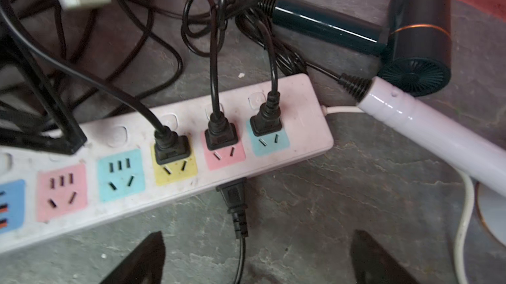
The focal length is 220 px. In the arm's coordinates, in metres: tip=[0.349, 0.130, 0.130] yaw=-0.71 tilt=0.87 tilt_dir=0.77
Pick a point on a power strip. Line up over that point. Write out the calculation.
Power strip: pixel (24, 196)
Where the gripper would land: (247, 234)
Offset right in the image ≈ -0.168 m
Offset up in the image ≈ 0.025 m
Image right, in the arm's axes = (cos(yaw), sin(yaw)) = (cos(-0.71), sin(-0.71)) = (0.758, -0.652)
Image up, in the arm's axes = (-sin(yaw), cos(yaw)) = (0.652, 0.758)
Move = offset right * image right + offset up * image up = -0.168 * (0.758, -0.652) + 0.025 * (0.652, 0.758) = (-0.111, 0.128) m
New position = tip + move = (0.349, 0.130) + (-0.111, 0.128) = (0.238, 0.258) m
Length of the move = sqrt((-0.111)^2 + 0.128^2) = 0.169 m
Lined up to begin with (within 0.02 m)? 0.169 >= 0.02, so no
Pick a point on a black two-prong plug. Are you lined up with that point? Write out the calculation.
Black two-prong plug: pixel (172, 149)
Where the gripper would land: (247, 234)
Offset right in the image ≈ -0.059 m
Offset up in the image ≈ 0.056 m
Image right, in the arm's axes = (cos(yaw), sin(yaw)) = (cos(-0.71), sin(-0.71)) = (0.758, -0.652)
Image up, in the arm's axes = (-sin(yaw), cos(yaw)) = (0.652, 0.758)
Move = offset right * image right + offset up * image up = -0.059 * (0.758, -0.652) + 0.056 * (0.652, 0.758) = (-0.008, 0.081) m
New position = tip + move = (0.349, 0.130) + (-0.008, 0.081) = (0.341, 0.211) m
Length of the move = sqrt((-0.008)^2 + 0.081^2) = 0.081 m
Lined up (within 0.02 m)? 0.081 >= 0.02, so no
